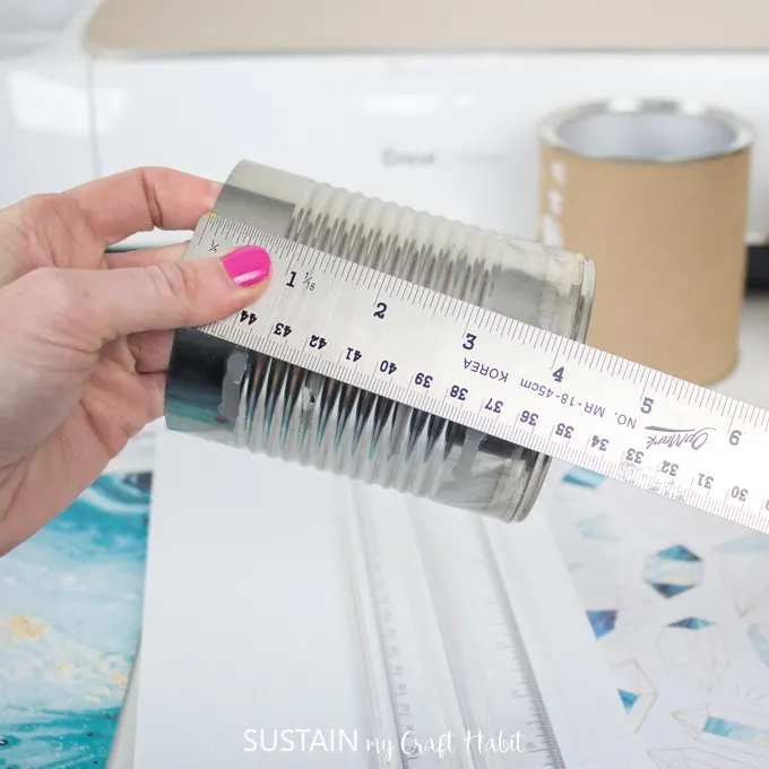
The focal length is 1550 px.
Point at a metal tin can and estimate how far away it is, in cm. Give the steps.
Pixel: (356, 413)
Endpoints: (173, 348), (584, 338)
Apparent size = sqrt((584 - 173)^2 + (348 - 338)^2) = 411 px
Real size: about 11.1 cm
Distance from the camera = focal length * real size / apparent size = 1550 * 11.1 / 411 = 41.9 cm
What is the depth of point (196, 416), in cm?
42.3
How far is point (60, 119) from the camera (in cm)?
58.6
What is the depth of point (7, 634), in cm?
47.1
